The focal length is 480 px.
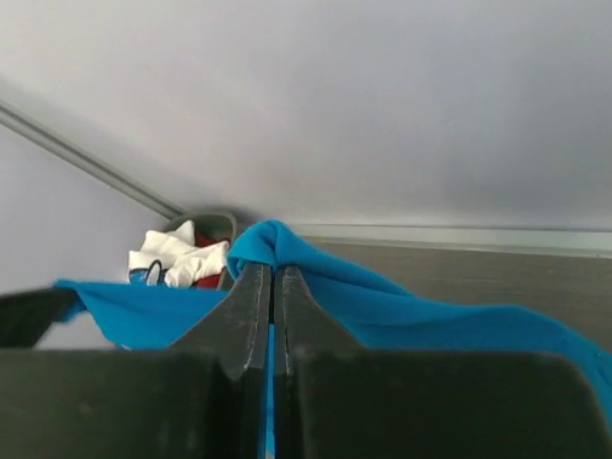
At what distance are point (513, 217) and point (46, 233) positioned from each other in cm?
74.5

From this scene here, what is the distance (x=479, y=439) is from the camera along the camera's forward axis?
32mm

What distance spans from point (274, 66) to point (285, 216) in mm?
401

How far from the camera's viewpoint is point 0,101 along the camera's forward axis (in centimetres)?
72.5

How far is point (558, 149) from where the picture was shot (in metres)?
0.428

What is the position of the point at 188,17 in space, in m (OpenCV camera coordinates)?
(-0.105, -0.190, 0.412)

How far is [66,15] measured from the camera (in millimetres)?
464

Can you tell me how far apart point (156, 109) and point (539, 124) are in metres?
0.438

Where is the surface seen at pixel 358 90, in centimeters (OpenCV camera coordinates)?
(4.8, -12.9, 43.6)

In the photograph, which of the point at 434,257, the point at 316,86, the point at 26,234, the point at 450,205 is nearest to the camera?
the point at 316,86

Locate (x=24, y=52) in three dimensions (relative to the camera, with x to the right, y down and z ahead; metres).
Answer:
(-0.351, -0.221, 0.563)

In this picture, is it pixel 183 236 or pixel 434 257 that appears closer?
pixel 434 257

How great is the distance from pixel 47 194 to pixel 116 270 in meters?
0.198

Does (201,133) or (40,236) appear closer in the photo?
(201,133)

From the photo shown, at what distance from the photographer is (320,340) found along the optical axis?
8.3cm

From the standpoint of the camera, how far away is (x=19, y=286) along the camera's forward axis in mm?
787

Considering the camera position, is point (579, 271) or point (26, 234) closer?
point (579, 271)

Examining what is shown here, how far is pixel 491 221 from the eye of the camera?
59.7 cm

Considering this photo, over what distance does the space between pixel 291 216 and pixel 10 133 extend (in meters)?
0.494

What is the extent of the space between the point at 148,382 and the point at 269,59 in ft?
1.431

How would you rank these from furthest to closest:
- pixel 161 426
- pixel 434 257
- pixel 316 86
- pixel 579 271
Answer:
pixel 434 257 → pixel 579 271 → pixel 316 86 → pixel 161 426

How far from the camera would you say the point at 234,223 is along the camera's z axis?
84.1cm

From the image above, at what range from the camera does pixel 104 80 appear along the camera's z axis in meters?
0.567
